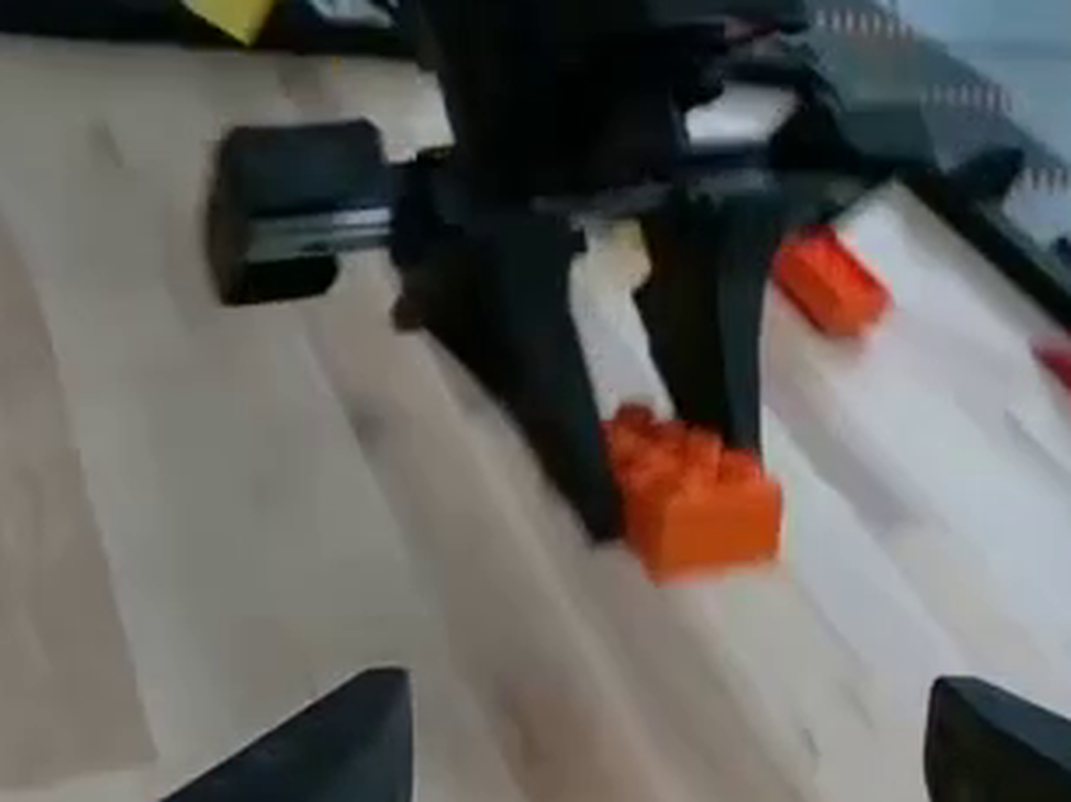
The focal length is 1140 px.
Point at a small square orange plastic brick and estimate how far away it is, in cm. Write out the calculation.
Position in the image: (701, 495)
Opposite edges: (626, 498), (759, 469)
Size in the image = sqrt((759 - 626)**2 + (498 - 469)**2) = 136 px
Real size ~ 3.2 cm
Depth = focal length * real size / size in the image = 1140 * 3.2 / 136 = 26.8 cm
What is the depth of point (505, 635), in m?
0.343
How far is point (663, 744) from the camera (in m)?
0.330
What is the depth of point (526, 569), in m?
0.366
